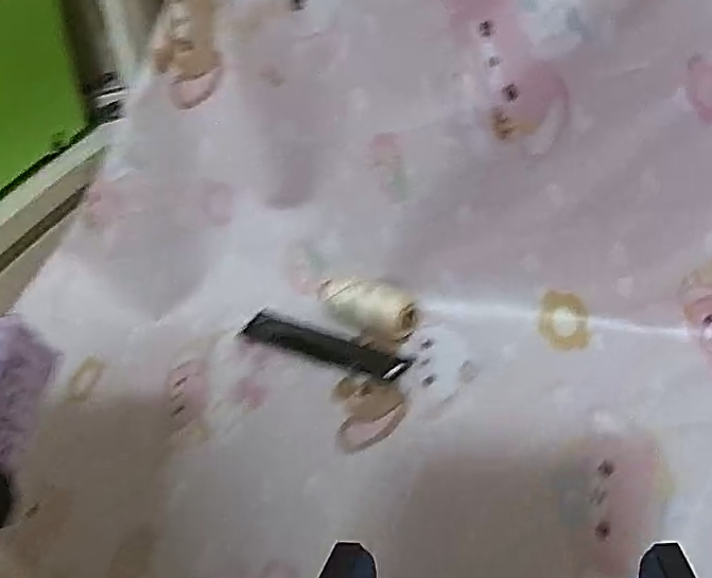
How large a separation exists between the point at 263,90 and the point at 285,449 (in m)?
0.173

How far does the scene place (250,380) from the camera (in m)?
0.319

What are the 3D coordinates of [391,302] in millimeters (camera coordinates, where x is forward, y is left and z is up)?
(312, -17, -7)

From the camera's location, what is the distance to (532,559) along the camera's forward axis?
0.206 metres

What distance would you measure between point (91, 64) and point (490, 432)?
2.189 feet

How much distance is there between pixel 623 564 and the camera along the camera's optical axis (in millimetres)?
194

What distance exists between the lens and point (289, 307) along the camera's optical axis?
0.355m

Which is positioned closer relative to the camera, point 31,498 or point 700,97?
point 700,97

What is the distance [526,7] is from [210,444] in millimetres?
228

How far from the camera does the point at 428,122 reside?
0.280 metres

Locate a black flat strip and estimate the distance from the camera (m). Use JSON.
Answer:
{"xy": [322, 345], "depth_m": 0.324}

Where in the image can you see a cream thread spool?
(368,302)

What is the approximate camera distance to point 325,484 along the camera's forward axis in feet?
0.841

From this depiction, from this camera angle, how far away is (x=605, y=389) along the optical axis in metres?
0.262

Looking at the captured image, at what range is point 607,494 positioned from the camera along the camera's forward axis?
0.219 metres

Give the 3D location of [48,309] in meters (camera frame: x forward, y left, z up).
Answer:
(0.377, 0.194, -0.006)

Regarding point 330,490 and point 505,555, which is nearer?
point 505,555

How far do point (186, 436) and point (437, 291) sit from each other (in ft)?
0.466

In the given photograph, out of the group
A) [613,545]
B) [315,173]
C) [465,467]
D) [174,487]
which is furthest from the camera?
[315,173]
